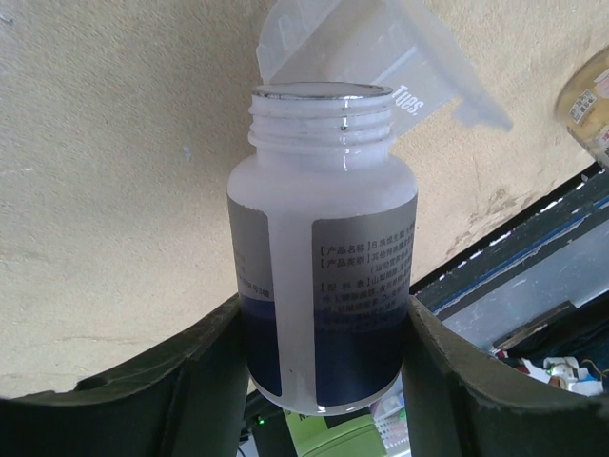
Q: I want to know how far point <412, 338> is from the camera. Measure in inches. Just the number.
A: 4.3
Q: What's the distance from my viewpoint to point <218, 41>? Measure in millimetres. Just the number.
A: 117
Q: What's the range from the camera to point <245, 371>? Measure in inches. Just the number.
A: 5.0
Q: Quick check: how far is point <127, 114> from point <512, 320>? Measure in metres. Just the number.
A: 0.599
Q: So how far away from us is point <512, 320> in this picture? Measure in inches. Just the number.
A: 22.7
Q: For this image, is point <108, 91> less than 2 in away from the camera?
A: no
